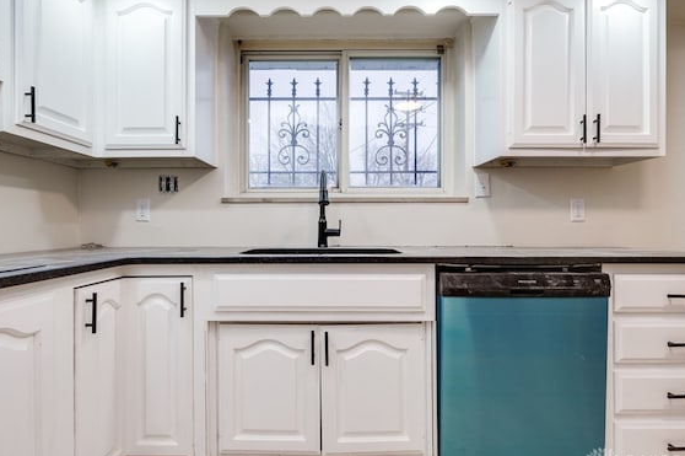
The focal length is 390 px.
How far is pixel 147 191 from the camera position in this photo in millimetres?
2063

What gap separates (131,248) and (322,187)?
40.9 inches

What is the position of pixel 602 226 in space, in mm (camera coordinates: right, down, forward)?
(1390, -9, 2148)

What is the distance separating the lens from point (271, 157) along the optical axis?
225cm

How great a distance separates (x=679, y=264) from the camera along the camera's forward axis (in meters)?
1.55

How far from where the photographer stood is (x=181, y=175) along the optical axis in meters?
2.06

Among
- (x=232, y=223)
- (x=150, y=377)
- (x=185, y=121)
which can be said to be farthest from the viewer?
(x=232, y=223)

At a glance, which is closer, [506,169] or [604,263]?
[604,263]

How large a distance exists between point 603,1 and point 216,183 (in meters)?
2.04

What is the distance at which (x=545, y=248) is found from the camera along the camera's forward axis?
199 cm

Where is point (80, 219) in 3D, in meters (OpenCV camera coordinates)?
(-1.41, -0.05, 2.04)

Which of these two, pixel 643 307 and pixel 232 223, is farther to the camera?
pixel 232 223

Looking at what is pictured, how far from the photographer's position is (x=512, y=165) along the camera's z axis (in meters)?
2.09

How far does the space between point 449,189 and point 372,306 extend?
102 centimetres

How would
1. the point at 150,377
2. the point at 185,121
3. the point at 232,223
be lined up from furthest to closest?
the point at 232,223
the point at 185,121
the point at 150,377

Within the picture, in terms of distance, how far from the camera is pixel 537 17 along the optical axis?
178cm

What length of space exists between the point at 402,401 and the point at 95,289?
118cm

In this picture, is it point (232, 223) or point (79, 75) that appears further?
point (232, 223)

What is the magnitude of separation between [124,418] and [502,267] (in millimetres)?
1551

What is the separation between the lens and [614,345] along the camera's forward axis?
1.54m

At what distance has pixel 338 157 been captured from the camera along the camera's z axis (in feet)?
7.36

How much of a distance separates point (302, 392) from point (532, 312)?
918mm

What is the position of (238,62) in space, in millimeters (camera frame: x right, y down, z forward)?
(-602, -960, 2209)
